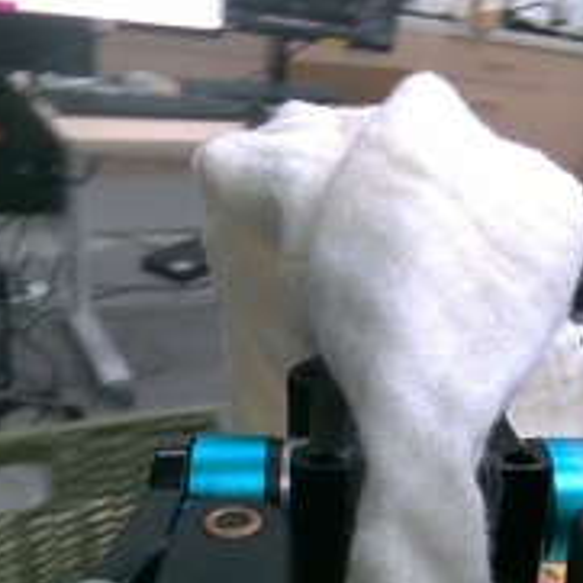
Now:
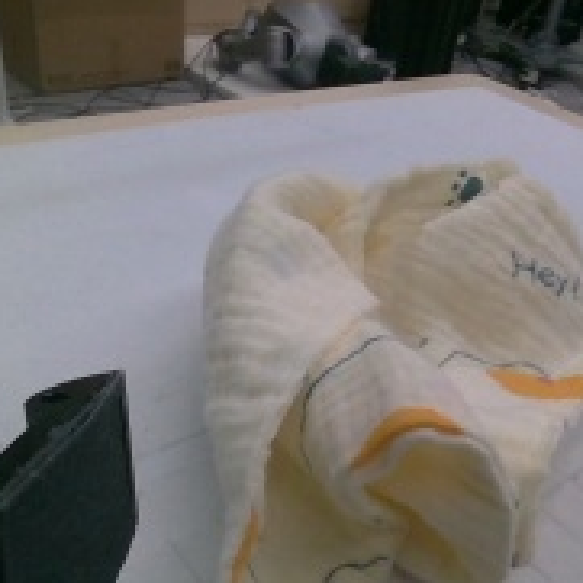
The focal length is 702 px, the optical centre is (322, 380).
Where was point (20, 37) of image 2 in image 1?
hidden
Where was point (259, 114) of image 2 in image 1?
out of view
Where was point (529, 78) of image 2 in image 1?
out of view
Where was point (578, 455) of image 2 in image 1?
out of view
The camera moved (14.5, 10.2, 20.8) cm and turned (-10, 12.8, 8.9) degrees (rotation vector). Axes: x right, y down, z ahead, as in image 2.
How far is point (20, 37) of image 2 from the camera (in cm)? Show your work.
In image 1: hidden, so can't triangulate
Estimated depth ≈ 210.6 cm
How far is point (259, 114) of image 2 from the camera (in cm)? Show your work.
In image 1: out of view, so can't triangulate
Estimated depth ≈ 44.8 cm
